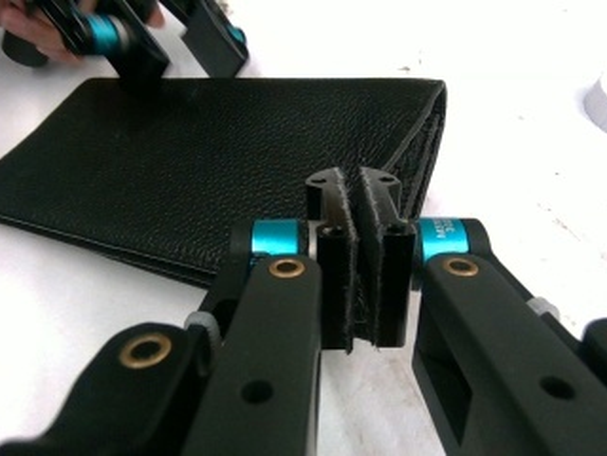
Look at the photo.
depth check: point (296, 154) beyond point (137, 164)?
no
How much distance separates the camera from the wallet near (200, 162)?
around 16.1 centimetres
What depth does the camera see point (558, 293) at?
around 15.5 centimetres
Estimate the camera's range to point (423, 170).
around 14.9 centimetres
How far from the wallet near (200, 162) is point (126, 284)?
around 5.6 centimetres
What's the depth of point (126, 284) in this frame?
around 16.5 centimetres
